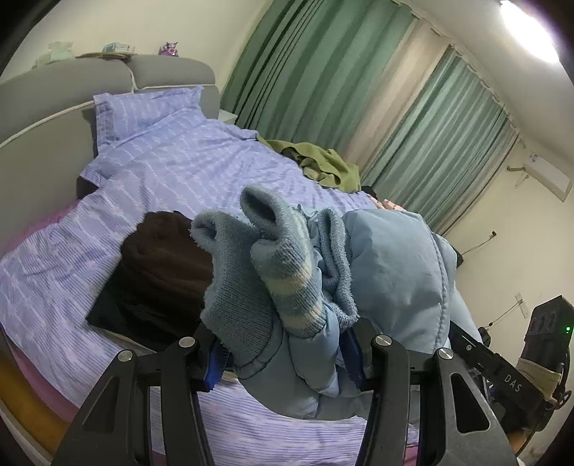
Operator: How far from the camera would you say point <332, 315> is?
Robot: 7.9 cm, roughly.
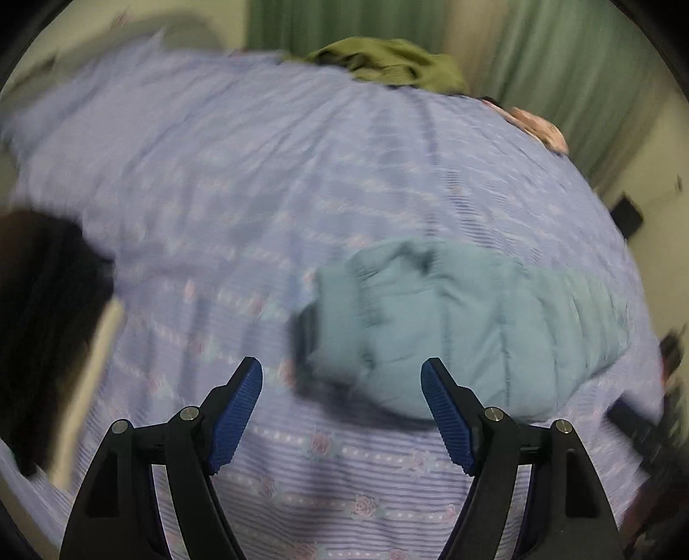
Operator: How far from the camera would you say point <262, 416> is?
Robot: 19.3 cm, roughly.
